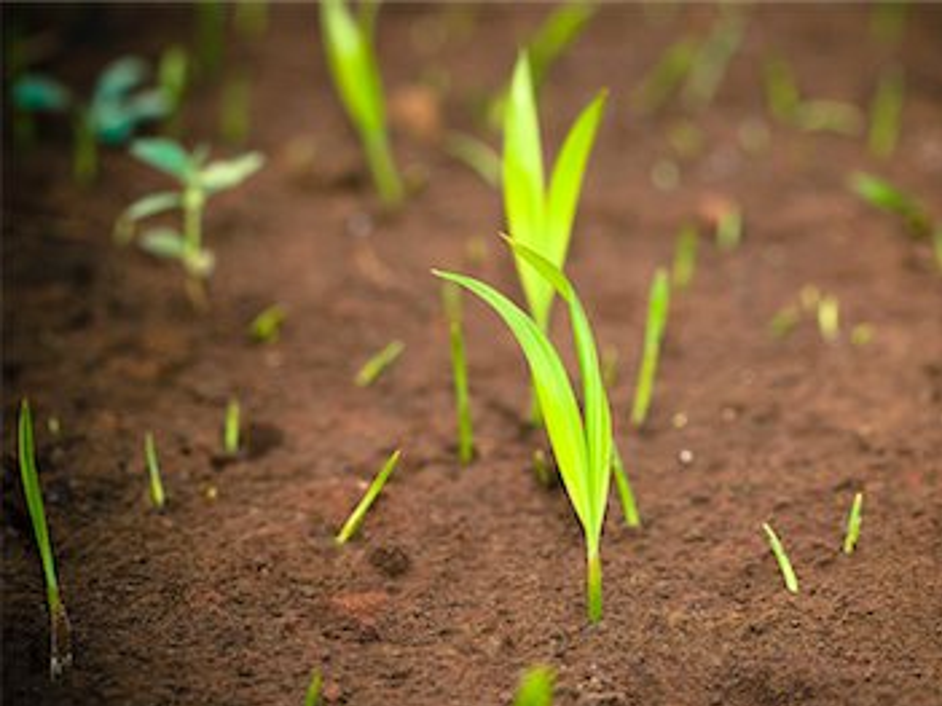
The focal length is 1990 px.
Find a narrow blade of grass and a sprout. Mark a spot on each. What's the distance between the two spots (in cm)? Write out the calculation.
Narrow blade of grass: pixel (366, 500), depth ≈ 46.4 cm
Sprout: pixel (562, 404), depth ≈ 42.9 cm
Gap across the image ≈ 5.2 cm
Depth gap = 46.4 - 42.9 = 3.5 cm
Total distance = sqrt(gap across the image^2 + depth gap^2) = sqrt(5.2^2 + 3.5^2) = 6.3 cm
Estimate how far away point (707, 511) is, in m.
0.483
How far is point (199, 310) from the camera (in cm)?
56.1
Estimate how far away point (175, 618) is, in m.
0.451
